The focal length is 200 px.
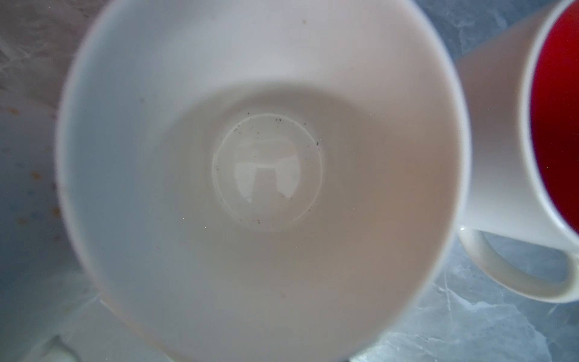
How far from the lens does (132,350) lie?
13.2 centimetres

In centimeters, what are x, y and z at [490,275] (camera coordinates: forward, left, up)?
(11.4, -11.7, -5.2)

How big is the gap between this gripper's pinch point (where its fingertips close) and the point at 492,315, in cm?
18.2

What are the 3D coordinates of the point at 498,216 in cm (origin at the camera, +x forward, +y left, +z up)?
(7.5, -8.0, -1.3)

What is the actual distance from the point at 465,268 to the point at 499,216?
11.3cm

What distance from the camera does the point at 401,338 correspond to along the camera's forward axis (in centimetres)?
14.9

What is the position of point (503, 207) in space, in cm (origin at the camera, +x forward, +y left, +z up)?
(7.0, -7.7, -1.0)

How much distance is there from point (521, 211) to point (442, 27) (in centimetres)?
15.3

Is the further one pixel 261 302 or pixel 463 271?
pixel 463 271

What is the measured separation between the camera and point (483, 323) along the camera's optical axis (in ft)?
0.511

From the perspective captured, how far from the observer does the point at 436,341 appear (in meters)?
0.152

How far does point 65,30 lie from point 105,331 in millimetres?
183

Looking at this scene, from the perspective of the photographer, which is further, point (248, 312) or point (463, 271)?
point (463, 271)

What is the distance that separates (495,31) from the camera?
0.520 feet

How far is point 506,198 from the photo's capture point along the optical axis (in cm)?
6.7

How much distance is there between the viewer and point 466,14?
15.6 cm

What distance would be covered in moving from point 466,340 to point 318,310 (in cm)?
18.2

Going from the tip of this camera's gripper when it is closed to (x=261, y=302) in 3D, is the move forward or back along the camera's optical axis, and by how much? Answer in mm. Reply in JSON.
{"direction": "back", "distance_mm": 30}

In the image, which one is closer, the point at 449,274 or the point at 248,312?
the point at 248,312

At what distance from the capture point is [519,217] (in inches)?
2.67

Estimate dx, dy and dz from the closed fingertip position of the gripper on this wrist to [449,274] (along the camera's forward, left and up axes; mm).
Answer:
(59, -128, -17)

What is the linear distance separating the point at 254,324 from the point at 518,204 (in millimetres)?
89

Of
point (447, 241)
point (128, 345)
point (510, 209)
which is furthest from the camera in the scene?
point (128, 345)

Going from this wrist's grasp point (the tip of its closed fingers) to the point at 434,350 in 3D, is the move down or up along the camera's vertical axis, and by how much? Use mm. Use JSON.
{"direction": "down", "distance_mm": 70}

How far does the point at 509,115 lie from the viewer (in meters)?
0.062

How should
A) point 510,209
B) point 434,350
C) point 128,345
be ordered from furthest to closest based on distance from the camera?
point 434,350
point 128,345
point 510,209

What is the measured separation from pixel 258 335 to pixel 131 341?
0.136 metres
